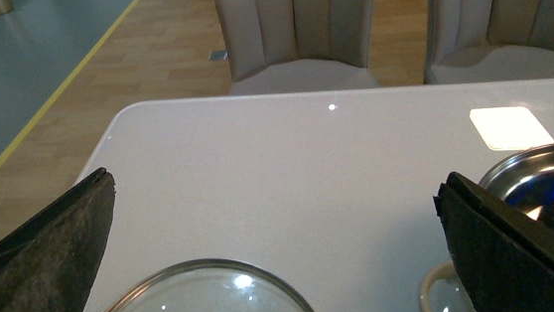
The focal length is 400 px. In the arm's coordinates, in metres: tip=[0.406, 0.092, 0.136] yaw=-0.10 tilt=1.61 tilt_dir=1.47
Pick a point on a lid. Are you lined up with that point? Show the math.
Lid: at (209, 302)
Spot straight below the gripper: below the picture
Error right in the picture ≈ -0.078 m
Error up in the picture ≈ 0.169 m
Picture right, in the arm's axes = (cos(yaw), sin(yaw)) = (cos(-0.10), sin(-0.10)) = (0.995, -0.100)
Picture up, in the arm's axes = (-sin(yaw), cos(yaw)) = (0.100, 0.995)
Move = error right × picture right + error up × picture up = -0.078 × (0.995, -0.100) + 0.169 × (0.100, 0.995) = (-0.061, 0.176) m
Target = tip + move = (0.406, 0.092) + (-0.061, 0.176) = (0.345, 0.268) m
Distance to move = √((-0.061)² + 0.176²) = 0.186 m
Lined up (within 0.02 m)? 0.186 ≥ 0.02, so no
